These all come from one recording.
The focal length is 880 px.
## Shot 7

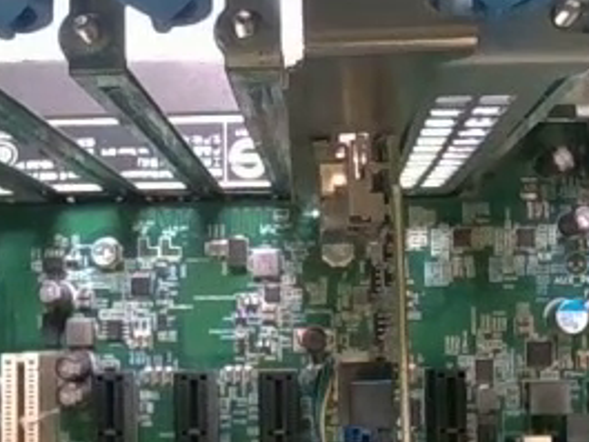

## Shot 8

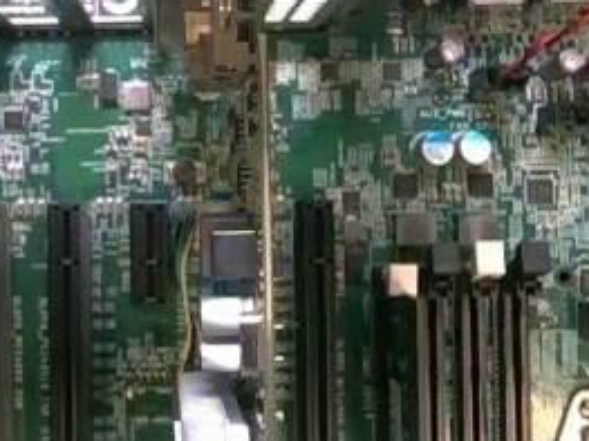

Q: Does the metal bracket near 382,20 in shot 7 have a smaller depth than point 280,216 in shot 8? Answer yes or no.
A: Yes.
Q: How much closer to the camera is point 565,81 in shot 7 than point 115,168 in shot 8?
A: 98 millimeters.
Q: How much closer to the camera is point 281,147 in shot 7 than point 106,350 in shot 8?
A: 60 millimeters.
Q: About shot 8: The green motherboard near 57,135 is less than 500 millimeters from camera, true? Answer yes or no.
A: Yes.
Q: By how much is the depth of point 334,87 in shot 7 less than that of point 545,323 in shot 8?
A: 110 millimeters.
